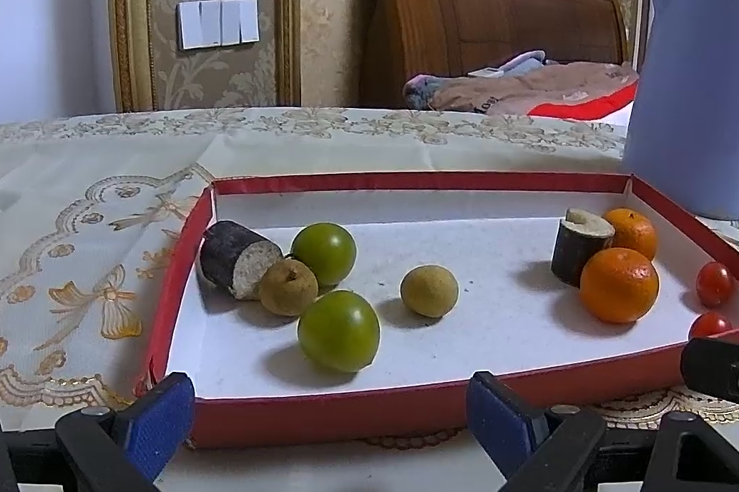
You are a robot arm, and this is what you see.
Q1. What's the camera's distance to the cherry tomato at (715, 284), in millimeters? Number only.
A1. 259

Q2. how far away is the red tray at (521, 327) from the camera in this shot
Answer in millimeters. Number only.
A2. 257

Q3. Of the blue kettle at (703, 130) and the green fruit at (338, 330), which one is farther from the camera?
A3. blue kettle

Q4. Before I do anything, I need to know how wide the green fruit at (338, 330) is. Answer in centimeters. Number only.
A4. 3.4

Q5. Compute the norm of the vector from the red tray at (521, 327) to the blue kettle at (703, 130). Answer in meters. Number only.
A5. 0.297

